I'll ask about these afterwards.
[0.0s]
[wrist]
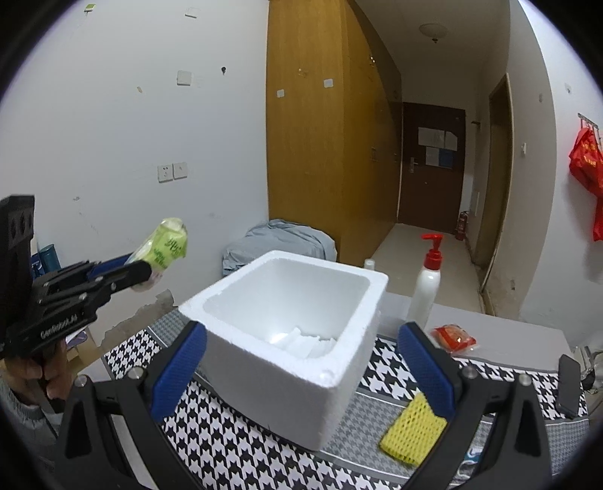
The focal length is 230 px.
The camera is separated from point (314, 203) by 150 centimetres.
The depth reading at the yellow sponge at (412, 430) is 20 centimetres.
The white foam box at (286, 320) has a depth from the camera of 35 centimetres.
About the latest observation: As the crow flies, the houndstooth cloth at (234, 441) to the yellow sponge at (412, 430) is 22 centimetres.
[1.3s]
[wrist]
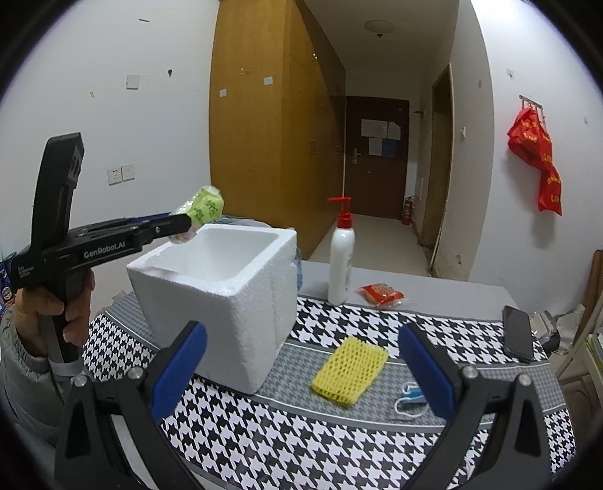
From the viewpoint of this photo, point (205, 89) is 124 centimetres away.
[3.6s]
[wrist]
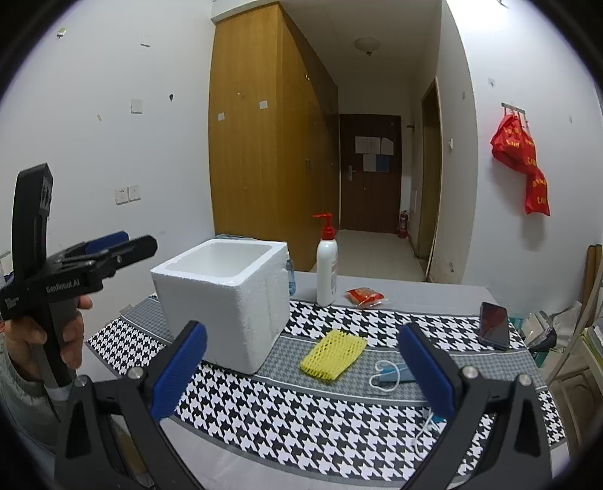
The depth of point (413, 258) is 273 centimetres.
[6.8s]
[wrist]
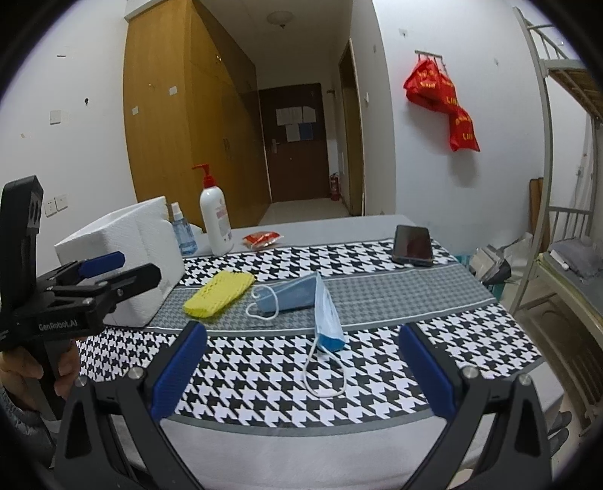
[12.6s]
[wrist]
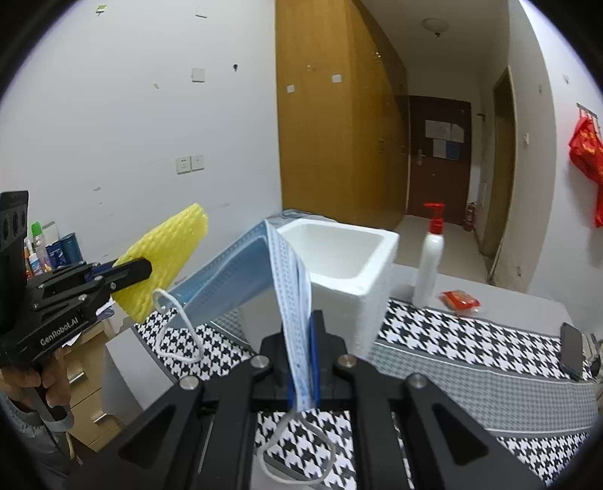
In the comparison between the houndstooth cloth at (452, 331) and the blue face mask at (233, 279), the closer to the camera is the blue face mask.
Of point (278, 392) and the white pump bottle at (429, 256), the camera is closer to point (278, 392).
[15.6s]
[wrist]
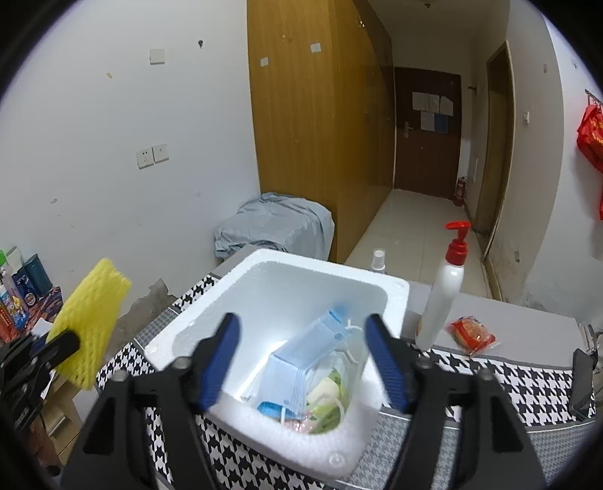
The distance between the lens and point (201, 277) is 131 centimetres.
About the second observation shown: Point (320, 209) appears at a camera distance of 252 centimetres.
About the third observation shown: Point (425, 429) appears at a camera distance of 20 centimetres.
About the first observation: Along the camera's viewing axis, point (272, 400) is 18 centimetres out.
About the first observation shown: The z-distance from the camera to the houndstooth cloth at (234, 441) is 21 centimetres.
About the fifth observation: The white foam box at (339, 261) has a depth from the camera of 37 centimetres.
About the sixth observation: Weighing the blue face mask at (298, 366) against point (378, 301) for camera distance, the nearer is point (378, 301).
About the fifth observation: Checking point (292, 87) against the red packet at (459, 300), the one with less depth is the red packet at (459, 300).
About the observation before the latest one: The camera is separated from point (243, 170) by 138 centimetres.
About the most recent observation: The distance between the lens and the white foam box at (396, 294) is 19 centimetres.
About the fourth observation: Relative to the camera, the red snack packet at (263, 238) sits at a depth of 48 centimetres.
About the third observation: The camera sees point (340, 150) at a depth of 359 centimetres.
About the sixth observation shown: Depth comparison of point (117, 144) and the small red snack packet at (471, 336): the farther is point (117, 144).
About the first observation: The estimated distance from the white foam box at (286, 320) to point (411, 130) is 375 centimetres.
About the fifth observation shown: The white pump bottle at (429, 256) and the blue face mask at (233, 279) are 35 centimetres apart.
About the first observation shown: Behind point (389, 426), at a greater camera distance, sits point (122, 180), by 54 centimetres.
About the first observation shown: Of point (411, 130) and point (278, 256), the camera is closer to point (278, 256).
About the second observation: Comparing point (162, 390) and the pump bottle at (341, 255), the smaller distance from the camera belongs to point (162, 390).
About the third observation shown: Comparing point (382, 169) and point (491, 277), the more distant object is point (382, 169).
